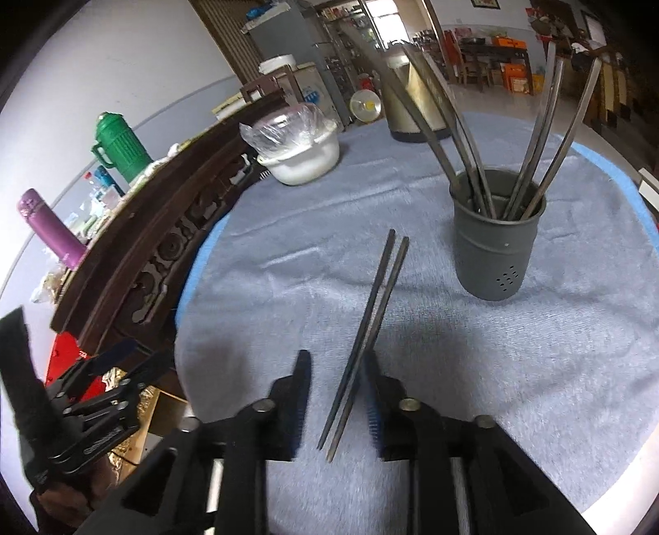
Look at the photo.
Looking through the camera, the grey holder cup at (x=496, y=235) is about 14.9 centimeters away.
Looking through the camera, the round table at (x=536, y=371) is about 15.6 centimeters away.
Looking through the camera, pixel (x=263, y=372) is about 26.1 centimeters away.
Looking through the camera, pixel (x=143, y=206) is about 37.2 centimeters away.
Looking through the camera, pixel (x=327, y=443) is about 19.3 centimeters away.
